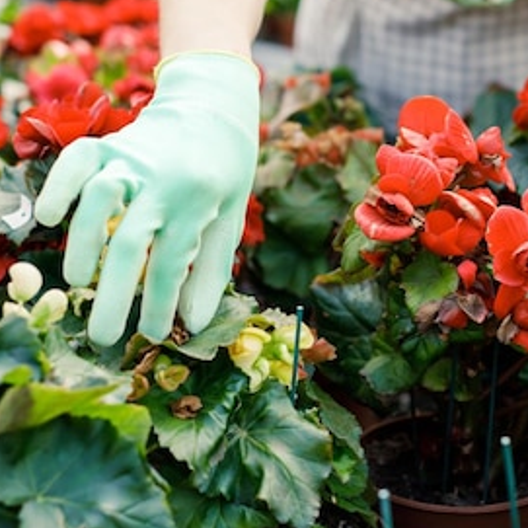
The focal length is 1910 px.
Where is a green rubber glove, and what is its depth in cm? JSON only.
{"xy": [162, 197], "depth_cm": 116.7}
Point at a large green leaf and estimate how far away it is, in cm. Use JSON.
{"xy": [67, 404], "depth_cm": 107.9}
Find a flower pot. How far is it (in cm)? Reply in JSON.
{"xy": [456, 517], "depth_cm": 128.1}
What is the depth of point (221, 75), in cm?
126.3
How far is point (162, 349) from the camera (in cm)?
120.7
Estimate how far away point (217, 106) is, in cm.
123.5
